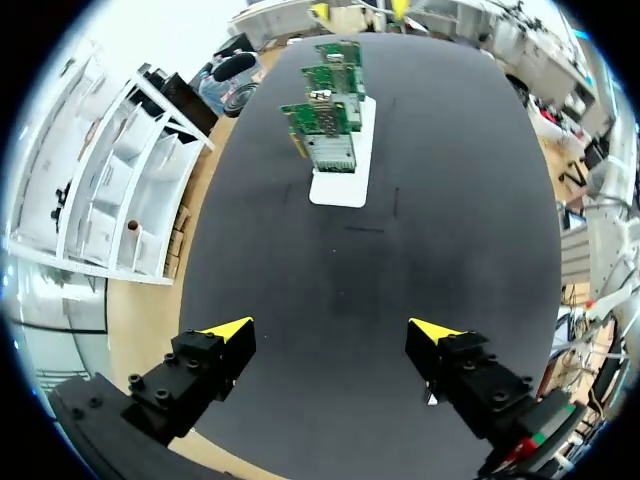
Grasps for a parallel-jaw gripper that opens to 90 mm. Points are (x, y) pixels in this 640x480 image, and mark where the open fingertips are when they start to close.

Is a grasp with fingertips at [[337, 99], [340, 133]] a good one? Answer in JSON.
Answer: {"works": true}

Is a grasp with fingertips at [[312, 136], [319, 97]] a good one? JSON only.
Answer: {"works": true}

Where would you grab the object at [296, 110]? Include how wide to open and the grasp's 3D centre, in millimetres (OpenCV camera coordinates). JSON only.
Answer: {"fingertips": [[277, 126], [353, 110]], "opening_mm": 78, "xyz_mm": [-15, -125, 180]}

